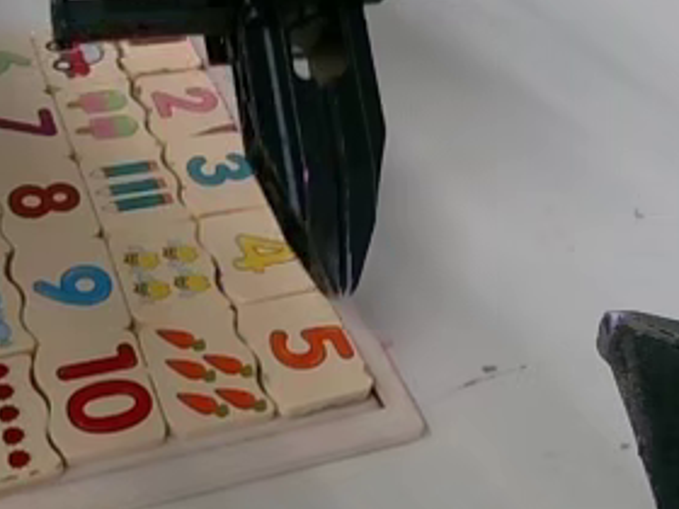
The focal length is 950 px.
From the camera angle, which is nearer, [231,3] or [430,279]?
[231,3]

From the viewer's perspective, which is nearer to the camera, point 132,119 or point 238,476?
point 238,476

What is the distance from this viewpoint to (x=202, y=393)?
23.7 centimetres

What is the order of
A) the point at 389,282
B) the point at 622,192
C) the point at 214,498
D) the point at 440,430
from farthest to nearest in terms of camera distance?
1. the point at 622,192
2. the point at 389,282
3. the point at 440,430
4. the point at 214,498

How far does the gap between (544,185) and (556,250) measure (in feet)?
0.098

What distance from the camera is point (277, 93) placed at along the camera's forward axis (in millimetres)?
230

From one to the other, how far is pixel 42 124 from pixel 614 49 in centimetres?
22.5

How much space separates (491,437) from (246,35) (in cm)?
11.9

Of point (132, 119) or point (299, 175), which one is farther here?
point (132, 119)

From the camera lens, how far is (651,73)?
381 millimetres

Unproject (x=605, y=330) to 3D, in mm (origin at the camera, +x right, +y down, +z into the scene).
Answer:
(27, 8, 105)

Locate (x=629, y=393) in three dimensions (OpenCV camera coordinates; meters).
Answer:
(0.029, 0.014, 0.102)

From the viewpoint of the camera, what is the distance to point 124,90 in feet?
1.041

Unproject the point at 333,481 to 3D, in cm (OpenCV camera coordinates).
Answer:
(-0.2, 5.5, 23.0)

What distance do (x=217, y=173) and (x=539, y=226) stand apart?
4.03 inches

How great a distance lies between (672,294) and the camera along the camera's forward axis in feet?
0.973

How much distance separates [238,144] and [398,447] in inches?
4.59

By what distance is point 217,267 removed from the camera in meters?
0.269

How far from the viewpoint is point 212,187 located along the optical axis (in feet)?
0.949

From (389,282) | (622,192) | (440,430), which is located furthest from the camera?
(622,192)

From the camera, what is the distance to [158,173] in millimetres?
291

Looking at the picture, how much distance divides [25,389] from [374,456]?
0.291 ft

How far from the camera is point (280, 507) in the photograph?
0.223 m
